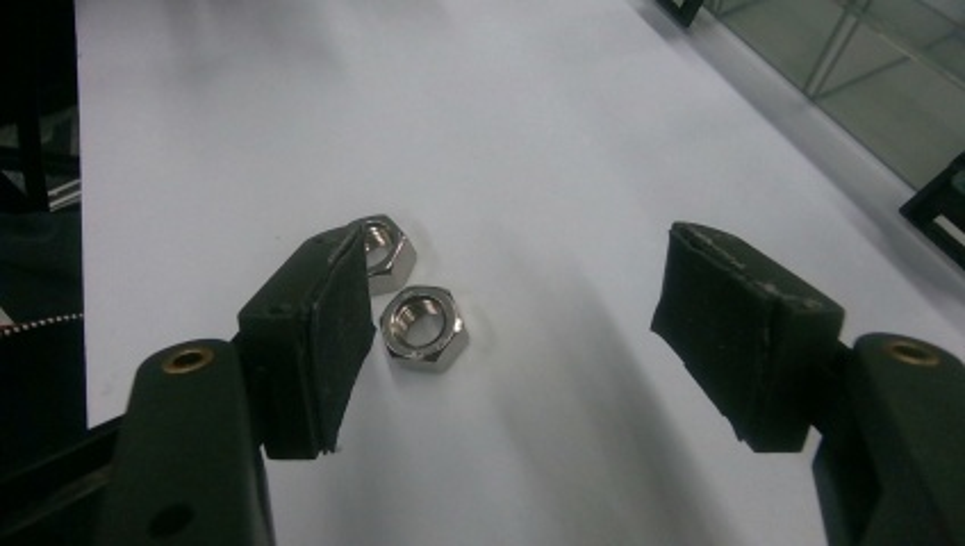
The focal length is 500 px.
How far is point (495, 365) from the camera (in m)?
0.13
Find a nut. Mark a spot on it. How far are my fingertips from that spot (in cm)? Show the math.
Where the fingertips would meet: at (520, 301), depth ≈ 11.2 cm
Nut: at (424, 326), depth ≈ 14.0 cm
Forward = object depth - fingertip depth = 14.0 - 11.2 = 2.8 cm
Right of the fingertips ≈ -2.5 cm
Down from the fingertips ≈ 0.9 cm
Total distance = sqrt(forward^2 + right^2 + down^2) = sqrt(2.8^2 + (-2.5)^2 + 0.9^2) = 3.9 cm
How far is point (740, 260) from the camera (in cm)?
8.5
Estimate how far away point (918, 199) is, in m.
0.12
